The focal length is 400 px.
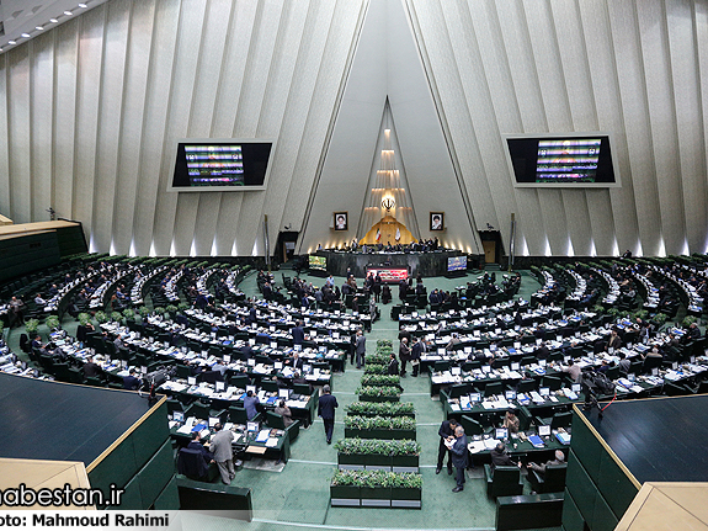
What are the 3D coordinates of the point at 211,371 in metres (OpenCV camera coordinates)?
(-3.48, 2.59, 9.99)

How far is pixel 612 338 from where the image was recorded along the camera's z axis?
37.0ft

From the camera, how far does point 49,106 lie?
83.3ft

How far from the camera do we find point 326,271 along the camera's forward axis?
28.1 m

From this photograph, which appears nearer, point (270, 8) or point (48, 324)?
point (48, 324)

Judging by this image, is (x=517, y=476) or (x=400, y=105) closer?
(x=517, y=476)

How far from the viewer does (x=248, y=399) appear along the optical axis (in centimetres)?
858

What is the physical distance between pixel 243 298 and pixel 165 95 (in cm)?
1434

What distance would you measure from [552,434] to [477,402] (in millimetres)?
1718

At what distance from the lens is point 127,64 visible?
24212 mm

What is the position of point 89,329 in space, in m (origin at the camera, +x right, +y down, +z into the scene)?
(-8.64, 2.09, 13.55)

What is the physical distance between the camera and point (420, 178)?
103ft

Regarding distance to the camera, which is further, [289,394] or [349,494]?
[289,394]

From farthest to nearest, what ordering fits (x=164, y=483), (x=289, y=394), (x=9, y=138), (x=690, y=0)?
1. (x=9, y=138)
2. (x=690, y=0)
3. (x=289, y=394)
4. (x=164, y=483)

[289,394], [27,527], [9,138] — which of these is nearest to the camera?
[27,527]

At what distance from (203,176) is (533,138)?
72.0 feet

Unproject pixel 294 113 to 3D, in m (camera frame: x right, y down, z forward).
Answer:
(-3.90, -10.16, 26.96)

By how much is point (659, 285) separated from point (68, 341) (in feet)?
80.3

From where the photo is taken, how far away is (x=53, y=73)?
968 inches

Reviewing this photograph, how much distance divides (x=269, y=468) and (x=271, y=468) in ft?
0.15

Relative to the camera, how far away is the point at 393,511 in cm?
648

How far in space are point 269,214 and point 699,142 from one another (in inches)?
1084

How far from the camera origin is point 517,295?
22244 millimetres
